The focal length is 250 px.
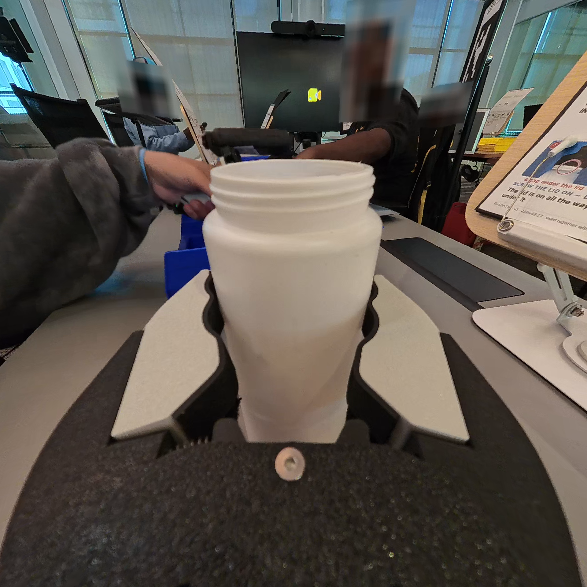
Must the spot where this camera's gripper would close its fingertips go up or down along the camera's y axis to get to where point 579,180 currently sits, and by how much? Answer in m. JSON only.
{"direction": "up", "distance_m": 0.088}

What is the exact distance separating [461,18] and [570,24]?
1.733 meters

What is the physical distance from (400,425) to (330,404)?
0.213 feet

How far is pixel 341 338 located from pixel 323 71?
4.186m

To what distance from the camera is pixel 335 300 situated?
8.8 cm

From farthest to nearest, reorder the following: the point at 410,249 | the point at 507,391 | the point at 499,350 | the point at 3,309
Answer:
the point at 410,249, the point at 3,309, the point at 499,350, the point at 507,391

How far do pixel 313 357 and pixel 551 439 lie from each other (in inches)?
9.55

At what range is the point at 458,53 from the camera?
169.29 inches

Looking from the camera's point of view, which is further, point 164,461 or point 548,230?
point 548,230

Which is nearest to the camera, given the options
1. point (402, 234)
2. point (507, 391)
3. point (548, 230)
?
point (548, 230)

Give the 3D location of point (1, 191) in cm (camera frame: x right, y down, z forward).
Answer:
(-33.8, -11.8, 28.5)

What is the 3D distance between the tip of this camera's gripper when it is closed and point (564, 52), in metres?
7.410

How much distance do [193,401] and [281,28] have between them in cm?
411.1

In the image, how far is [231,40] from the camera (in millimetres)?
3854

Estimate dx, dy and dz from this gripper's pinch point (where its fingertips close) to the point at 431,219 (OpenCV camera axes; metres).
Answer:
(0.729, -0.384, 1.161)

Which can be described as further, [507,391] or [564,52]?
[564,52]

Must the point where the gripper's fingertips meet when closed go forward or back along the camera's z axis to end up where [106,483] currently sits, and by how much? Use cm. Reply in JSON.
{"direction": "back", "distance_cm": 9.4}

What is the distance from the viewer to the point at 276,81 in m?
3.125

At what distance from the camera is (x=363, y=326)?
4.15 inches

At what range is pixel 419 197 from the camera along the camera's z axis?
1.196 m

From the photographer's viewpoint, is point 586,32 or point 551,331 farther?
point 586,32

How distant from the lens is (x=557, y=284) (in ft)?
0.903

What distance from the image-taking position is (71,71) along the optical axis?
3595 millimetres

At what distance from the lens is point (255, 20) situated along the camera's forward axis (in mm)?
3777

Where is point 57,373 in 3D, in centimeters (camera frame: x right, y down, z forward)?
(-25.1, 8.5, 26.2)

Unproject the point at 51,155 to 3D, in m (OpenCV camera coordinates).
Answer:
(-3.508, -2.001, 3.571)

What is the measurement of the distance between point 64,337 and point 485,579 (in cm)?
41.8
